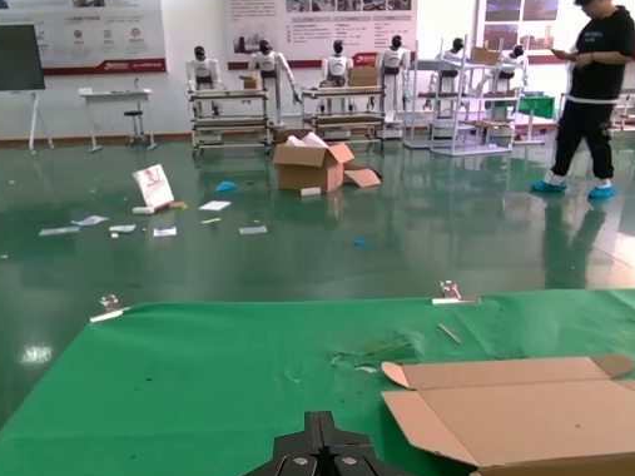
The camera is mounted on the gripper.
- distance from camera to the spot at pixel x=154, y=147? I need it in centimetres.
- 600.8cm
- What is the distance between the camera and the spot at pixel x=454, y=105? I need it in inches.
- 217.3in
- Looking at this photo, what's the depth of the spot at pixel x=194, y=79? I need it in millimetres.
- 5529mm
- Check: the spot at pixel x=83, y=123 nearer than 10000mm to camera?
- Yes
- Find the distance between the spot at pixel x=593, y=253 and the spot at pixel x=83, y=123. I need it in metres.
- 5.647m
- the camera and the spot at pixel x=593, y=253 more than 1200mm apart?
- Yes
